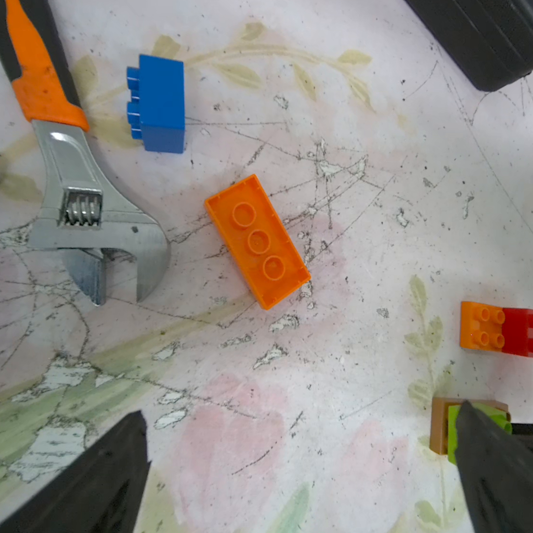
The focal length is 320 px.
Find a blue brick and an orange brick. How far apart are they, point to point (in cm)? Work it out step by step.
Blue brick: at (155, 114), depth ≈ 14.5 cm
Orange brick: at (241, 211), depth ≈ 17.6 cm
Gap across the image ≈ 5.0 cm
Depth gap = 17.6 − 14.5 = 3.1 cm
Straight-line distance = √(gap across the image² + depth gap²) = √(5.0² + 3.1²) = 5.9 cm
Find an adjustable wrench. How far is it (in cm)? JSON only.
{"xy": [88, 219], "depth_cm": 14.7}
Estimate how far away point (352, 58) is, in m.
0.23
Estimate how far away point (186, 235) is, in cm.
17.3
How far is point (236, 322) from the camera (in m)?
0.18
